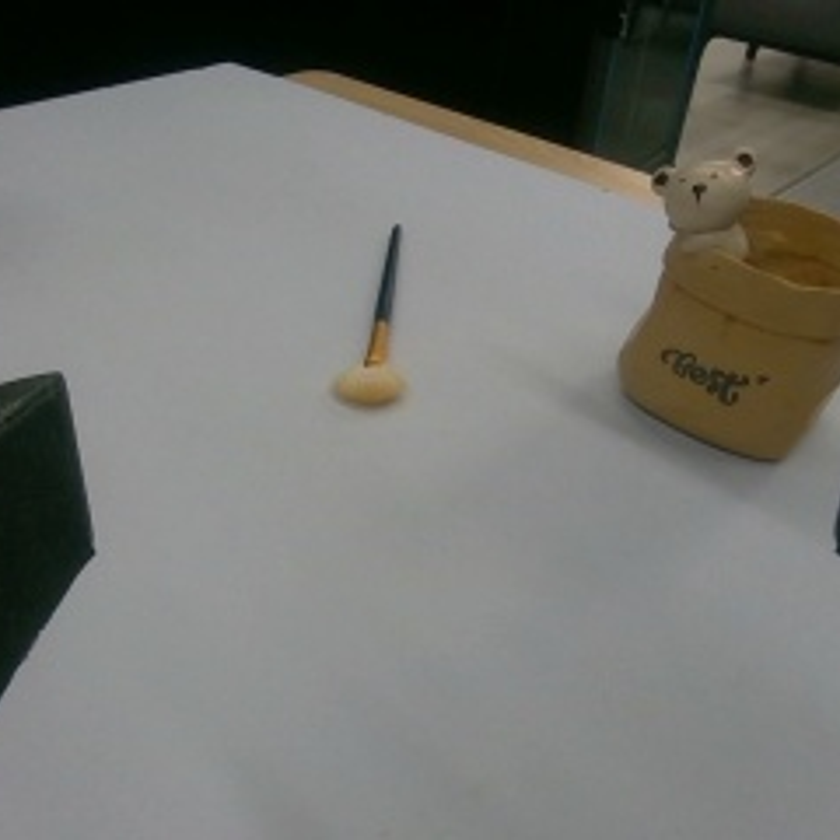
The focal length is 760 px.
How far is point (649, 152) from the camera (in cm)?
208.9
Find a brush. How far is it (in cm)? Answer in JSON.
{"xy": [379, 323], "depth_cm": 34.9}
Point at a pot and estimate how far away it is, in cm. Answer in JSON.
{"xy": [757, 323], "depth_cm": 26.1}
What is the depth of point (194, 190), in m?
0.48
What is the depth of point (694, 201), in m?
0.26
